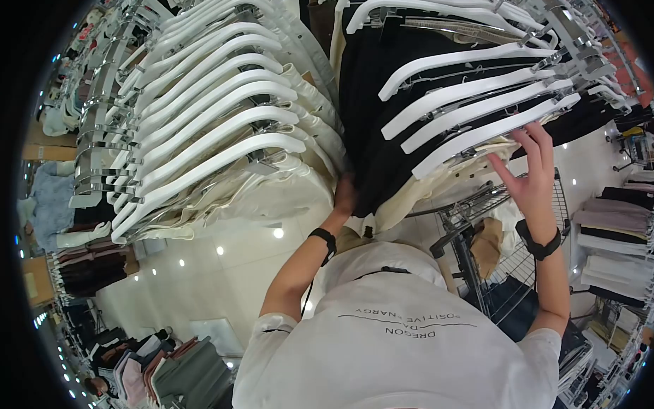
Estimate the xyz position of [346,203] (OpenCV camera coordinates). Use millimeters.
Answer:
(53, -3, 586)

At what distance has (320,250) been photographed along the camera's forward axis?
0.503m

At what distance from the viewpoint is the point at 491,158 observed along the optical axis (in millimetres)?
240

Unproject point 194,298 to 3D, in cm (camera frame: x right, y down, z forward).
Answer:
(-156.1, 104.6, 199.3)

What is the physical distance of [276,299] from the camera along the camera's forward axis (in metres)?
0.382

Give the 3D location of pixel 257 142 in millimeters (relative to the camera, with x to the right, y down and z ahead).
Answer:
(-62, -55, 179)

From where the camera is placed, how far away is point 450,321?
0.225 metres

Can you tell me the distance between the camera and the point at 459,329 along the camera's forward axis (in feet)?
0.679

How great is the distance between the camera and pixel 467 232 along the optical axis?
0.826 metres

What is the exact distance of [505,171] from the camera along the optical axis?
0.751ft

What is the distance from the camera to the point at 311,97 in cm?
29.0

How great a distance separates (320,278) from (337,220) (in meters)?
0.172

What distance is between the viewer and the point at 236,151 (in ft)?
0.583
